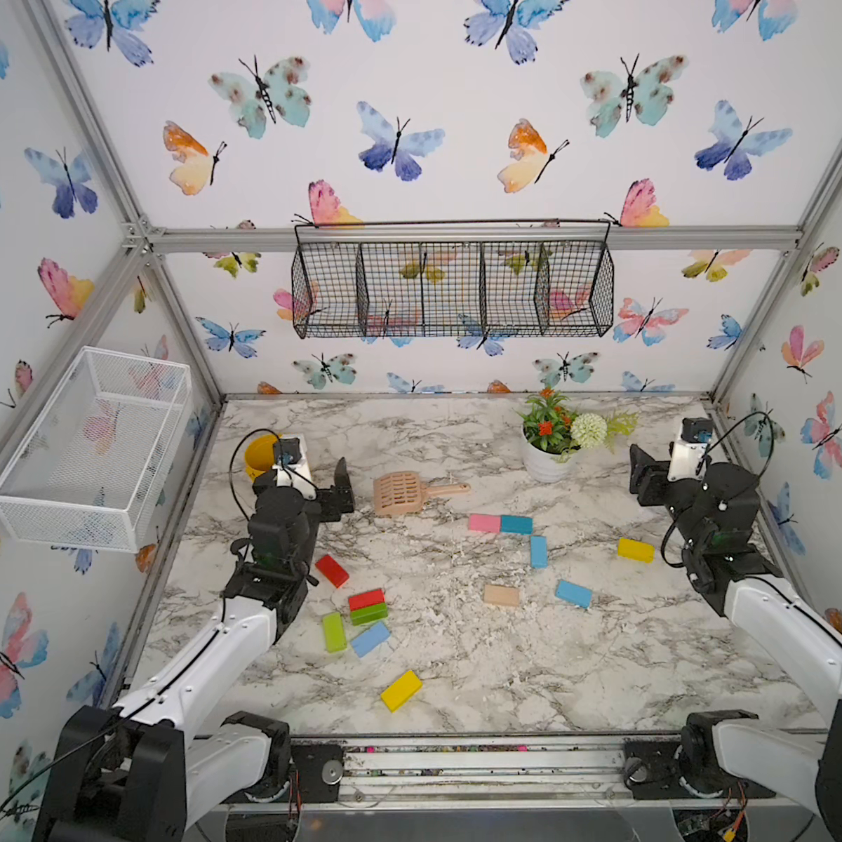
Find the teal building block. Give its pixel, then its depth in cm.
(578, 594), 91.9 cm
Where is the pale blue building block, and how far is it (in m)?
(370, 638), 0.876 m
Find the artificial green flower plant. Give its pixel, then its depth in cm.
(550, 429), 96.7 cm
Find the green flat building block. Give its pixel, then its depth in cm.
(376, 611), 87.8 cm
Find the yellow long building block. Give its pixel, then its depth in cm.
(401, 690), 82.6 cm
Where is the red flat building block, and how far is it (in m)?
(372, 596), 0.927 m
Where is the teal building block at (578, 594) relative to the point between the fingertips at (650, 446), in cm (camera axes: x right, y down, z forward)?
-9.3, 25.7, 8.3
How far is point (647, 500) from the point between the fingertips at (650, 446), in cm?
10.7
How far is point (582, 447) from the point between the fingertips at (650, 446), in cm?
15.2
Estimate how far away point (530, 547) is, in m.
0.98
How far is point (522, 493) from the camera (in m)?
1.07
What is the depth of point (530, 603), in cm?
91.9
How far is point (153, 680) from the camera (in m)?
0.47
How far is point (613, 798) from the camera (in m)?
0.73
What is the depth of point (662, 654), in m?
0.87
